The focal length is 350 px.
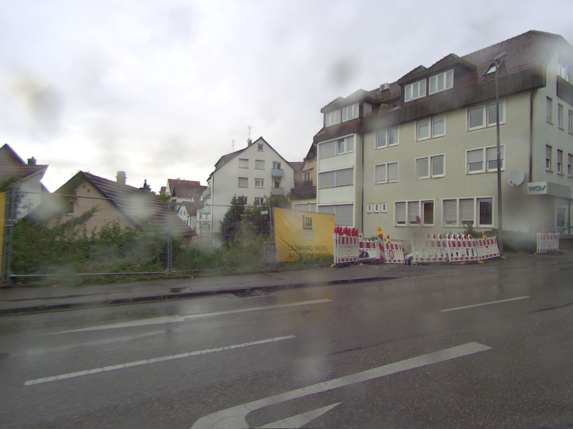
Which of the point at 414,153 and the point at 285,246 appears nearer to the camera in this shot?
the point at 285,246

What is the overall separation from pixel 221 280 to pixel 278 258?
2304 mm

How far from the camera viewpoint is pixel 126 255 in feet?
32.7

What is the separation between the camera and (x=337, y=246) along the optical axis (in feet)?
40.5

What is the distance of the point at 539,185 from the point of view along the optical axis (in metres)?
19.6

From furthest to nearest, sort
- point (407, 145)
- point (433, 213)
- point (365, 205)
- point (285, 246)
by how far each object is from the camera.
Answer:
1. point (365, 205)
2. point (407, 145)
3. point (433, 213)
4. point (285, 246)

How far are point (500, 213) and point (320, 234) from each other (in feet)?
46.3

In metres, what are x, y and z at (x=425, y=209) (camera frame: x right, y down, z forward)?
(11.97, -0.44, 30.44)

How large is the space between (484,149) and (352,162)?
34.1ft

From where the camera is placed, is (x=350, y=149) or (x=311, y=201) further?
(x=311, y=201)

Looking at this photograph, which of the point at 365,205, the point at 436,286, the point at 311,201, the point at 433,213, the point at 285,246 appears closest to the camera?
the point at 285,246

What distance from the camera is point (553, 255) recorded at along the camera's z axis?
16999 millimetres

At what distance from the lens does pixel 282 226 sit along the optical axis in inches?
476

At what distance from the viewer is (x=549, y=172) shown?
2179 centimetres

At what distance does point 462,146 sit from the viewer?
23467 mm

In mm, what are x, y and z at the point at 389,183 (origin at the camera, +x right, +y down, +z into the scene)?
(8123, -2378, 27943)

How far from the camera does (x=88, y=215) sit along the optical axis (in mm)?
16067

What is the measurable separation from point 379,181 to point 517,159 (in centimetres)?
991

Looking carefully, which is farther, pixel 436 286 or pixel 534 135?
pixel 534 135

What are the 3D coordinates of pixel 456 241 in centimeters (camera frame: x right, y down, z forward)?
(763, 115, 1589)

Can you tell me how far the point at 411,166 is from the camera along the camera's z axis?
86.6 ft

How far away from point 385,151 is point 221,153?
1230 inches

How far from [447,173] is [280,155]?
108 feet
